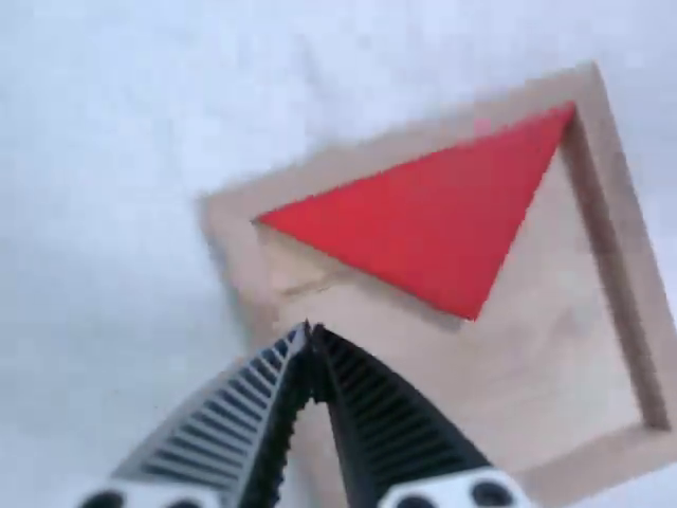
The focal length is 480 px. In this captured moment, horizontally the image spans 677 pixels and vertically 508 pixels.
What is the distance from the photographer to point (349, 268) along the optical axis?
0.452 ft

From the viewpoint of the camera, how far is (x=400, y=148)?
0.429 ft

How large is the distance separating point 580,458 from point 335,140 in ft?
0.391

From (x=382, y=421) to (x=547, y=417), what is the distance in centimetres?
7.6

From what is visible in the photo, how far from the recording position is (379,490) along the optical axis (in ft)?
0.258

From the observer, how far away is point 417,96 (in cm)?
13.8

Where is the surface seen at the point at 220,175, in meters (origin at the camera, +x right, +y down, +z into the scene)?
(-0.033, -0.023, 0.136)

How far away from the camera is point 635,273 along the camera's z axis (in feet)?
0.472

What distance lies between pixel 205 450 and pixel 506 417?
94 millimetres

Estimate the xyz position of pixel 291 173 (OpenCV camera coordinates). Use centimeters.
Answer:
(-1.3, -2.3, 13.1)

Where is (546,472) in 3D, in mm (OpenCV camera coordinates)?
(62, 65, 144)

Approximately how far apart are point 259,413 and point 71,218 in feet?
0.272

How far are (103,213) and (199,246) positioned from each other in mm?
28

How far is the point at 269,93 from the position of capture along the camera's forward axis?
135 mm

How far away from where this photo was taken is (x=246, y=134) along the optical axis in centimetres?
13.6

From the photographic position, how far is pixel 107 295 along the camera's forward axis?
0.136 m

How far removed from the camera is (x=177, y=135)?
0.135 metres

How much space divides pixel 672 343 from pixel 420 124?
0.333 feet
